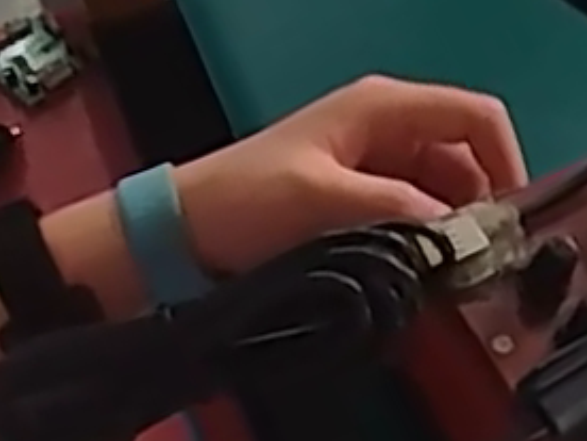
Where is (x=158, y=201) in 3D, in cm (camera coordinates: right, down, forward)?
(-4.6, -0.6, 43.5)

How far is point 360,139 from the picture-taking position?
1.386 ft

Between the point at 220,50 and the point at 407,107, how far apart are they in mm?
313

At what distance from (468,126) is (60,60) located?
42.5cm

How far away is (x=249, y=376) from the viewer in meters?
0.376

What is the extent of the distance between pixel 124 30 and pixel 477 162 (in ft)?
1.374

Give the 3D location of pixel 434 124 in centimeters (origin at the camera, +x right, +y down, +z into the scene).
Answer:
(4.8, -3.2, 42.7)

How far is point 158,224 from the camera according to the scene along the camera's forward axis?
1.413 ft

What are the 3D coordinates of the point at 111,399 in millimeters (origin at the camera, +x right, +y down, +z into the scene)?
(-55, 54, 379)

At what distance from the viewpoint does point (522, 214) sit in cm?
39.0

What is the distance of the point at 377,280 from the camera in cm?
35.5

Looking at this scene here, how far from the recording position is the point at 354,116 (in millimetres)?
422

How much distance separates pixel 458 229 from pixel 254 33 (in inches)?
14.13

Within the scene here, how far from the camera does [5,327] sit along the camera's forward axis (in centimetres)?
42.5

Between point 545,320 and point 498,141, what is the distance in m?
0.078

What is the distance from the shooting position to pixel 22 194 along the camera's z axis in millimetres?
755

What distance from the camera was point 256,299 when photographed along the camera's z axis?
364mm
